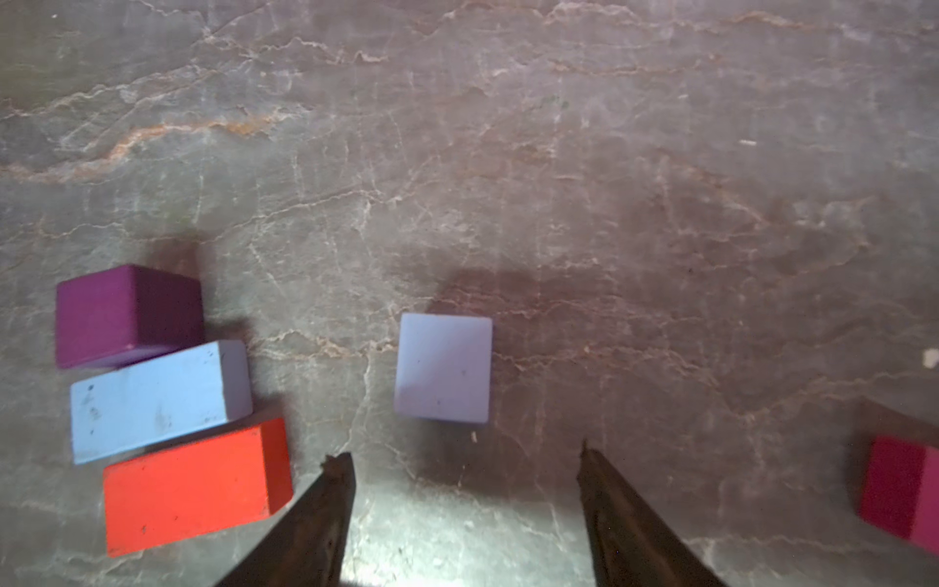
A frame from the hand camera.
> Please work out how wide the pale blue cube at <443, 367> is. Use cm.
approx. 3.0 cm
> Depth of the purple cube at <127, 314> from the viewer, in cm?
approx. 11.4 cm
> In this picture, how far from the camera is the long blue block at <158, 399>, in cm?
approx. 12.2 cm
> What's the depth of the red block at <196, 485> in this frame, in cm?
approx. 11.7 cm
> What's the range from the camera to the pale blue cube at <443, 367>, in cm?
approx. 10.3 cm
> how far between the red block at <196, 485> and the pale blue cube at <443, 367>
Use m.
approx. 0.099 m
